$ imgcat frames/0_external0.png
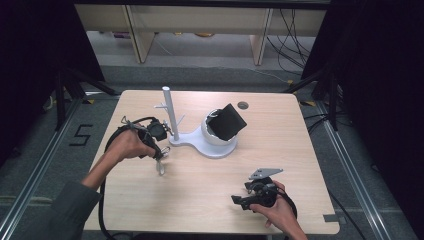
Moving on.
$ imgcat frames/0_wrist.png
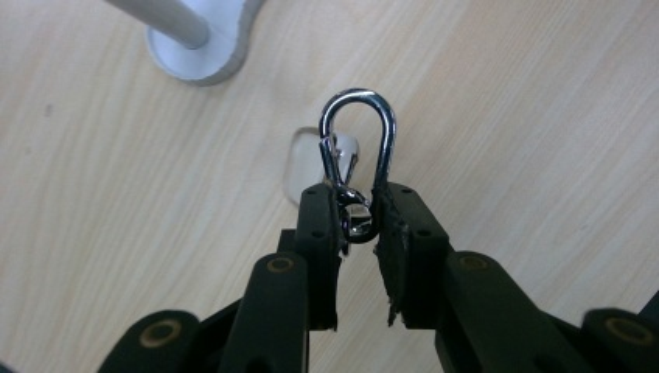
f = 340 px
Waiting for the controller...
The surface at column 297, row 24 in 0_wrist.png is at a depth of 8.2 in.
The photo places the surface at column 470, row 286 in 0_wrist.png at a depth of 2.5 in.
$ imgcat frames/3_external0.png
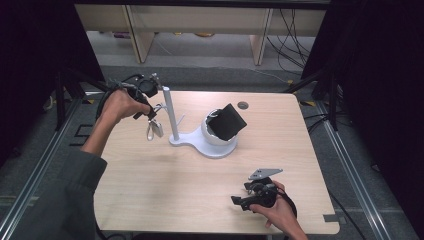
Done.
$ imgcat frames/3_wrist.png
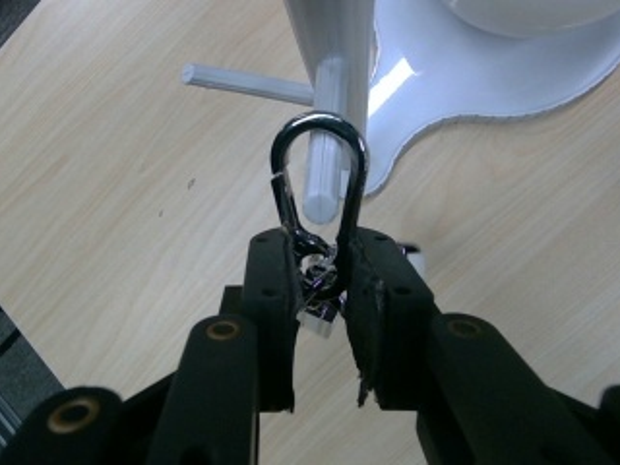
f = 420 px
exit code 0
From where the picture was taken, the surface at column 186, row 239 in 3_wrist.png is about 12.3 in away.
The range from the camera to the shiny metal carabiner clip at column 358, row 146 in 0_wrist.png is 8.4 in.
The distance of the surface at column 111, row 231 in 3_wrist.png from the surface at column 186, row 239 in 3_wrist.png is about 2.5 in.
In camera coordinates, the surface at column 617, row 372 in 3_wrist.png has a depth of 11.0 in.
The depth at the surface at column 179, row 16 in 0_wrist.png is 6.9 in.
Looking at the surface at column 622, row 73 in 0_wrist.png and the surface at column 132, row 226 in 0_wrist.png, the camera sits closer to the surface at column 622, row 73 in 0_wrist.png.
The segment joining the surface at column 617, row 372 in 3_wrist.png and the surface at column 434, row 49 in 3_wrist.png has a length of 9.5 in.
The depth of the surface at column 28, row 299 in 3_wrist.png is 13.1 in.
